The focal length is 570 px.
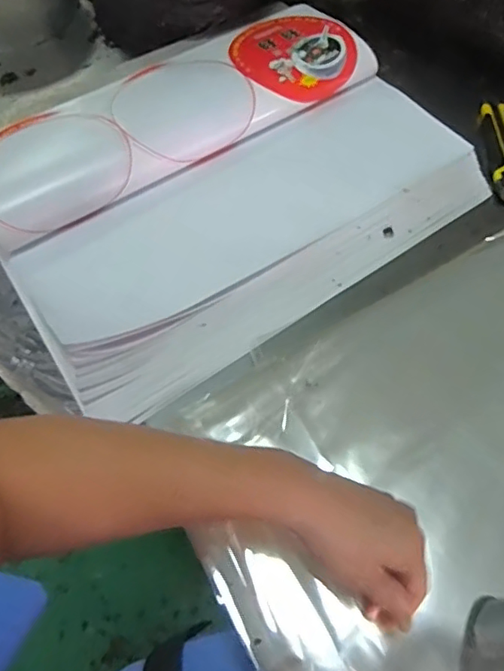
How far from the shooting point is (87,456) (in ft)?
1.033

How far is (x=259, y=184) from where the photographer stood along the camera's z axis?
1.816ft

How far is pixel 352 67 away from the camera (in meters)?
0.602

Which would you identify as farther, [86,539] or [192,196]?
[192,196]

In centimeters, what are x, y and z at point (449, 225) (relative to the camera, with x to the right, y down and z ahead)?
(19.7, -10.9, 54.3)

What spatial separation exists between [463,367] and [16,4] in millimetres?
633

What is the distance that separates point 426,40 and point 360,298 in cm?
35.7

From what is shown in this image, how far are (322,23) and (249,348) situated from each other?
0.404 m

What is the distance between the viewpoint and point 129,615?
1014mm

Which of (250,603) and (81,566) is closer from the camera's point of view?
(250,603)

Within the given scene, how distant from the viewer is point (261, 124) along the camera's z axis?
1.897 ft

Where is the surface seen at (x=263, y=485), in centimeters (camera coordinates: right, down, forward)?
(0.7, 8.4, 32.9)

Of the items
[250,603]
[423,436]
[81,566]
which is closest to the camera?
[250,603]

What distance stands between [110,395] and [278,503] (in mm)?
201

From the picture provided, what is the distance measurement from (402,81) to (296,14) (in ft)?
0.503

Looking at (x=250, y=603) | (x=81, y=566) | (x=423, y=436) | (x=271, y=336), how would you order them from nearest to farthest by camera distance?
1. (x=250, y=603)
2. (x=423, y=436)
3. (x=271, y=336)
4. (x=81, y=566)

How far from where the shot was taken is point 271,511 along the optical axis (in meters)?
0.330

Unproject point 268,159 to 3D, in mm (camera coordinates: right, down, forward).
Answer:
(17, -180, 563)

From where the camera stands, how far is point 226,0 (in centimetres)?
59.8

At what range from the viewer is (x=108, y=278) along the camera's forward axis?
20.63 inches

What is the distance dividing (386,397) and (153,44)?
0.488m

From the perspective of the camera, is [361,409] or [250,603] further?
[361,409]

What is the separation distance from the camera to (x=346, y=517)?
33.2 cm
